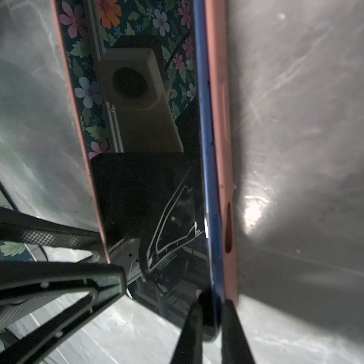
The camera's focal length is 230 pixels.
(1) Exercise: find the lateral displacement from the fingertips to the pink phone case at column 224, row 163. In cm, please. Reply in plain English.
Solution: To be in line with the pink phone case at column 224, row 163, the fingertips should slide 0.7 cm right.
(2) How far does the arm still need to advance before the fingertips are even with the pink phone case at column 224, row 163 (cm)? Reply in plain English.
Solution: In the gripper's forward direction, the gap from the tips to the pink phone case at column 224, row 163 measures 1.4 cm.
